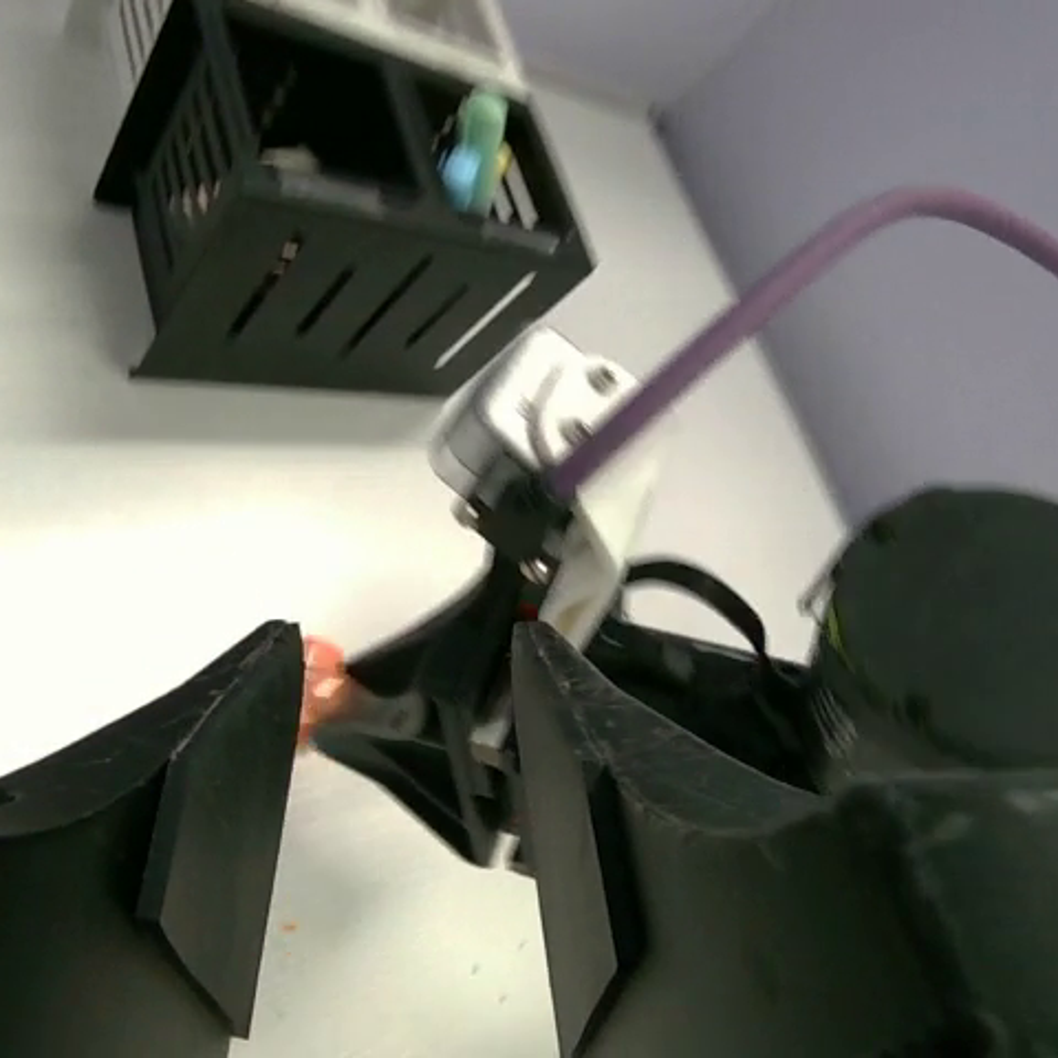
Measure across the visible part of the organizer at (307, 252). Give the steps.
True span ≈ 22.7 cm
Edges: (100, 182), (573, 213)
Apparent span = √((573 - 100)² + (213 - 182)²) = 474 px
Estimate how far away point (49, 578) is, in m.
0.333
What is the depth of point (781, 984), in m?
0.040
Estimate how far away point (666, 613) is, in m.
0.543
